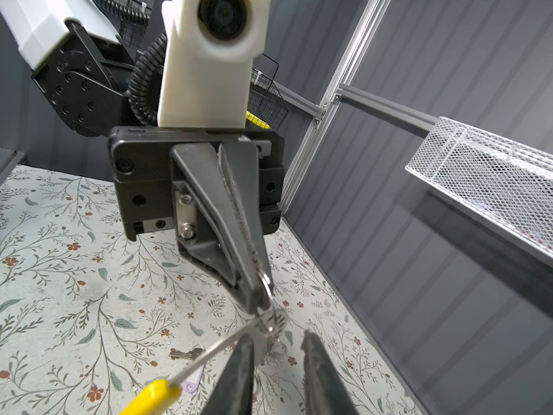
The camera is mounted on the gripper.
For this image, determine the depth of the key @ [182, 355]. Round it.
About 0.36 metres.

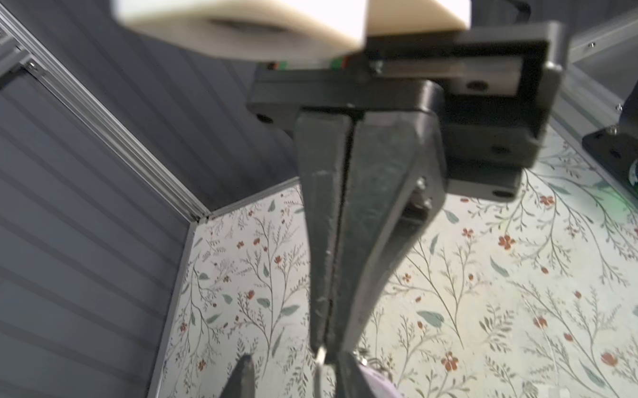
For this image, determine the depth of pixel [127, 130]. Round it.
About 0.64 metres.

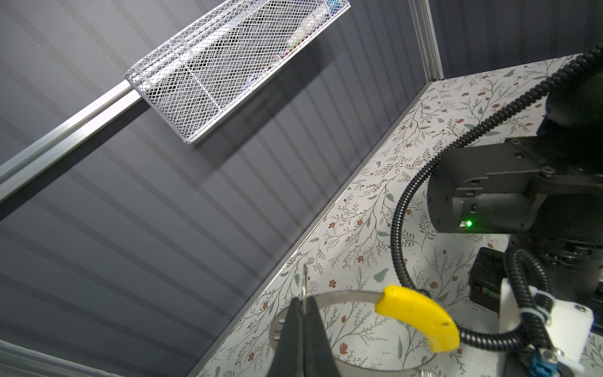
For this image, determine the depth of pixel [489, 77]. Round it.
About 0.59 metres.

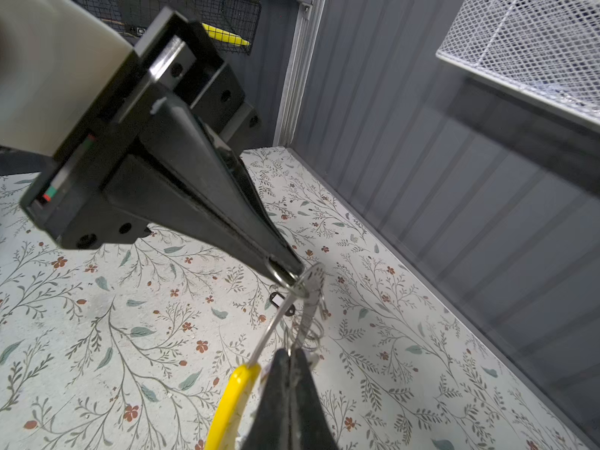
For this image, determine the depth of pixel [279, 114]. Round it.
About 0.81 metres.

